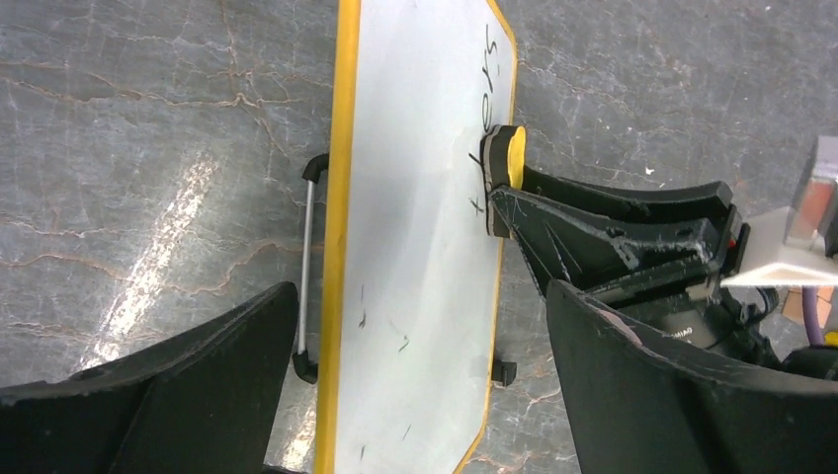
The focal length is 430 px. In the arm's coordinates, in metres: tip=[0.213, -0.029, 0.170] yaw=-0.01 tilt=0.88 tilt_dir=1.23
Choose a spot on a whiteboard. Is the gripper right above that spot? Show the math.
Whiteboard: pixel (415, 198)
Spot straight below the gripper: (397, 280)
Gap right in the picture: about 0.012 m
Gap up in the picture: about 0.033 m
Picture right, in the arm's axes = (cos(yaw), sin(yaw)) = (cos(-0.01), sin(-0.01)) = (1.000, -0.010)
Picture up, in the arm's axes = (-sin(yaw), cos(yaw)) = (0.010, 1.000)
Move = gap right * picture right + gap up * picture up = 0.012 * (1.000, -0.010) + 0.033 * (0.010, 1.000) = (0.012, 0.033) m
New position = tip + move = (0.213, -0.029) + (0.012, 0.033) = (0.225, 0.004) m
Distance to move = sqrt(0.012^2 + 0.033^2) = 0.035 m
Lined up (within 0.02 m)? 0.035 >= 0.02, so no
